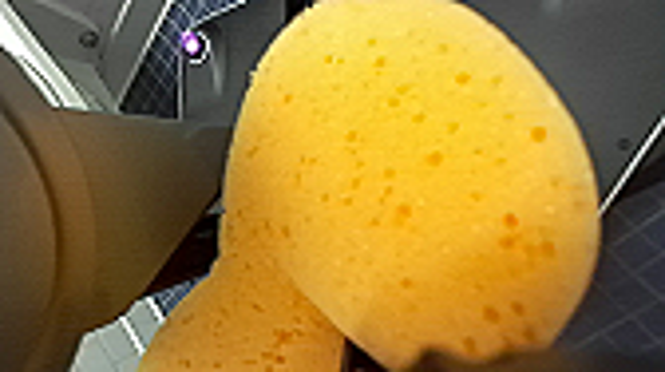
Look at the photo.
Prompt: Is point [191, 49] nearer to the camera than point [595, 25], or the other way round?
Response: point [595, 25]

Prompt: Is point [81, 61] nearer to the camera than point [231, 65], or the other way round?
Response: point [231, 65]

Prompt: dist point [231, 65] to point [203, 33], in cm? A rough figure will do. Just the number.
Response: 8

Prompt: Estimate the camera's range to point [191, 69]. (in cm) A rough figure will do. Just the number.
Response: 60

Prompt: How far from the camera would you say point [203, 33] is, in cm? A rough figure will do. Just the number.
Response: 57

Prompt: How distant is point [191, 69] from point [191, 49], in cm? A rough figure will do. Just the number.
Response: 4

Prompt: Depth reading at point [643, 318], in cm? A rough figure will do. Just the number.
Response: 51

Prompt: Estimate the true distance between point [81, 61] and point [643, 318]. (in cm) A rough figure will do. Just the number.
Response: 123

